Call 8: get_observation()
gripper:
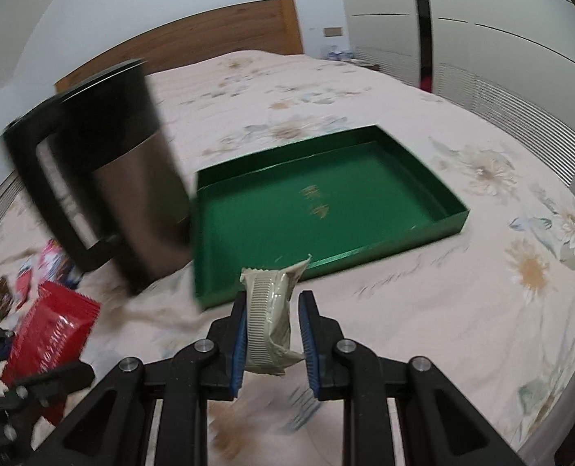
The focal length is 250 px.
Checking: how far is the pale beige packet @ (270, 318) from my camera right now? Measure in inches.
Roughly 3.6 in.
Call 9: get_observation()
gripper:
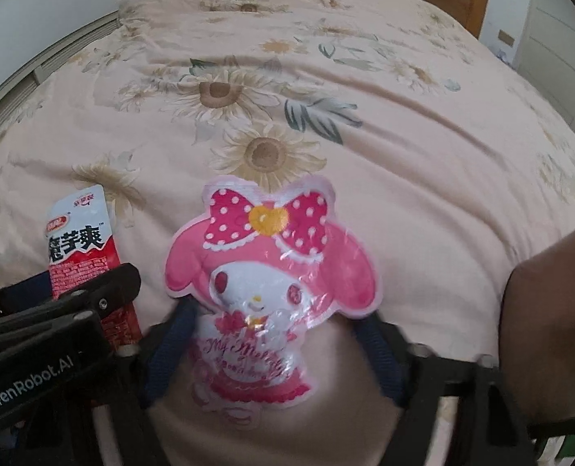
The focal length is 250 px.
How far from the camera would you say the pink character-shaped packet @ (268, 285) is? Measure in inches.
4.0 in, roughly.
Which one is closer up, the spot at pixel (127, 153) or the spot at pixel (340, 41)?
The spot at pixel (127, 153) is closer to the camera.
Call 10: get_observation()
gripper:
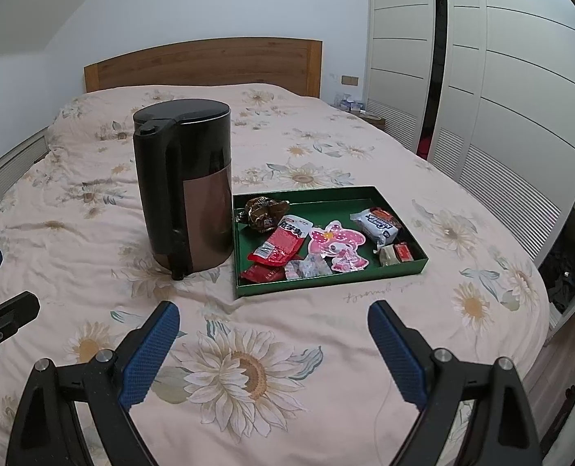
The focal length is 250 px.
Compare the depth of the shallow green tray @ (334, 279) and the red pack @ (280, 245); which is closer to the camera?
The shallow green tray, it seems.
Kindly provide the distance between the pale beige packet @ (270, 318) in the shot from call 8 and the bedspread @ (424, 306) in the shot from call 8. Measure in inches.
Straight line: 6.4 in.
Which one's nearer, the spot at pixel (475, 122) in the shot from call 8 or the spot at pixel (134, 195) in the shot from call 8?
the spot at pixel (134, 195) in the shot from call 8
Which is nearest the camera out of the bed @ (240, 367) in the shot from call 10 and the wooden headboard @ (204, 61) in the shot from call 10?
The bed, I think.
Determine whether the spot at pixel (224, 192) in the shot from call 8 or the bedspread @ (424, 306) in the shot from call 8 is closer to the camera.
The bedspread @ (424, 306) in the shot from call 8 is the nearer one.
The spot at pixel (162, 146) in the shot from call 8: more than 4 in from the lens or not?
yes
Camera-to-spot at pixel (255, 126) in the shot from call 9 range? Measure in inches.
6.7 in, roughly.
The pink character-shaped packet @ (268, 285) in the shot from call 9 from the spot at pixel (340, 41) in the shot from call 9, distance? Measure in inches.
About 16.4 in apart.
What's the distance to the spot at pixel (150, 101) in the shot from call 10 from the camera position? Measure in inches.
It's 41.2 in away.
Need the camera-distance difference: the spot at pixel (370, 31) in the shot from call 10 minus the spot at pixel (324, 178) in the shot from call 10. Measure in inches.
Something like 38.7 in.
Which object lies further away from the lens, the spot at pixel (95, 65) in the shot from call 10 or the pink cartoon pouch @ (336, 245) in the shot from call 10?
The spot at pixel (95, 65) in the shot from call 10.
